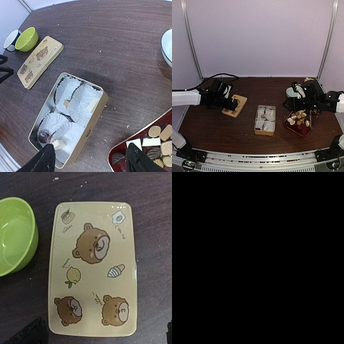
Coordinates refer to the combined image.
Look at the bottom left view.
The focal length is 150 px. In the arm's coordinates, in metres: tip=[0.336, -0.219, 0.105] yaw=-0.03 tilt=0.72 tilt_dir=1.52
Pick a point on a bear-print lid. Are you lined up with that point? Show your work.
Bear-print lid: pixel (93, 269)
Going straight down, the gripper lands at: (106, 313)
Offset right in the picture ≈ -0.016 m
Offset up in the picture ≈ 0.057 m
Picture right, in the arm's axes = (cos(yaw), sin(yaw)) = (cos(-0.03), sin(-0.03)) = (1.000, -0.030)
Picture up, in the arm's axes = (-sin(yaw), cos(yaw)) = (0.030, 1.000)
Move = offset right · picture right + offset up · picture up = -0.016 · (1.000, -0.030) + 0.057 · (0.030, 1.000) = (-0.014, 0.057) m
New position = tip + move = (0.336, -0.219) + (-0.014, 0.057) = (0.322, -0.162) m
Length of the move = √((-0.014)² + 0.057²) = 0.059 m
Lined up (within 0.02 m)? 0.059 ≥ 0.02, so no
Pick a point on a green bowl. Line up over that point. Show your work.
Green bowl: pixel (4, 237)
Going straight down, the gripper lands at: (106, 313)
Offset right in the picture ≈ -0.164 m
Offset up in the picture ≈ 0.103 m
Picture right, in the arm's axes = (cos(yaw), sin(yaw)) = (cos(-0.03), sin(-0.03)) = (1.000, -0.030)
Picture up, in the arm's axes = (-sin(yaw), cos(yaw)) = (0.030, 1.000)
Move = offset right · picture right + offset up · picture up = -0.164 · (1.000, -0.030) + 0.103 · (0.030, 1.000) = (-0.161, 0.108) m
New position = tip + move = (0.336, -0.219) + (-0.161, 0.108) = (0.175, -0.111) m
Length of the move = √((-0.161)² + 0.108²) = 0.194 m
Lined up already (within 0.02 m)? 0.194 ≥ 0.02, so no
